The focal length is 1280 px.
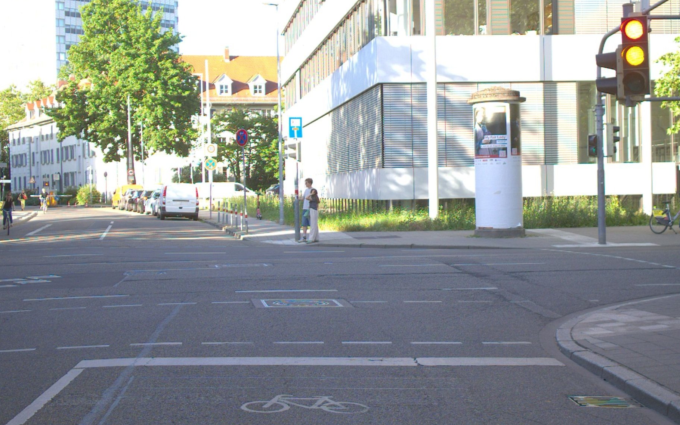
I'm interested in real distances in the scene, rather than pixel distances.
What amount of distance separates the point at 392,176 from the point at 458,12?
359 inches

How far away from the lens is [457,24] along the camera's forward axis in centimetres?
5186

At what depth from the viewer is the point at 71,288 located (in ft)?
64.9

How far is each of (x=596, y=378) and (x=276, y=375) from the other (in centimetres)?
270

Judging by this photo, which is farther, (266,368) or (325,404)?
(266,368)

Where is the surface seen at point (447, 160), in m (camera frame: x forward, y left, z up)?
(43.19, -3.63, 1.75)

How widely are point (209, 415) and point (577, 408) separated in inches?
105

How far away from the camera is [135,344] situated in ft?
41.4

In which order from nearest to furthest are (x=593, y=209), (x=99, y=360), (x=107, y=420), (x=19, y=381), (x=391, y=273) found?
1. (x=107, y=420)
2. (x=19, y=381)
3. (x=99, y=360)
4. (x=391, y=273)
5. (x=593, y=209)

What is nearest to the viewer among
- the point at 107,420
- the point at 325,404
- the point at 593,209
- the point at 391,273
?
the point at 107,420

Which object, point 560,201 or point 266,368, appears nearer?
point 266,368

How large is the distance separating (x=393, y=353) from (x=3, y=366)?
3.59 metres

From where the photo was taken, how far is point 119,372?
10801mm

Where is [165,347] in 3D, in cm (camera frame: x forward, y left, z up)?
(1242, 169, -131)

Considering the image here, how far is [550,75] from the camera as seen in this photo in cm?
4746

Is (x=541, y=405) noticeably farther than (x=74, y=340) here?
No

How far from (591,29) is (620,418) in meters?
40.3

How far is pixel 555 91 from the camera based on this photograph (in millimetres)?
47652

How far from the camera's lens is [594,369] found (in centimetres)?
1133

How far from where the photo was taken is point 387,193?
47.8 metres

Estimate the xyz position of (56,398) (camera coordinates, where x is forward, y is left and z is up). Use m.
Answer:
(9.45, 2.09, -1.36)

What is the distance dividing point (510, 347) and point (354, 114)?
4669cm

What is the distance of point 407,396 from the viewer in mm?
9575
